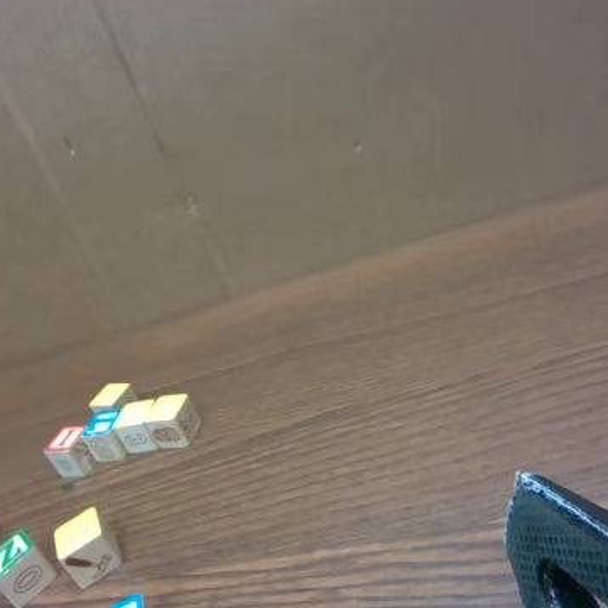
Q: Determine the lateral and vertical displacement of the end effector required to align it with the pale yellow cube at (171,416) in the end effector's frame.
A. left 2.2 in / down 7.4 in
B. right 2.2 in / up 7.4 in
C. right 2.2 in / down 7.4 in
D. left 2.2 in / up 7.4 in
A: A.
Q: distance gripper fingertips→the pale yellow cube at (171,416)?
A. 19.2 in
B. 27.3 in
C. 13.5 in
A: C.
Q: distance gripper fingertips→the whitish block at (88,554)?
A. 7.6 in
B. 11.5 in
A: B.
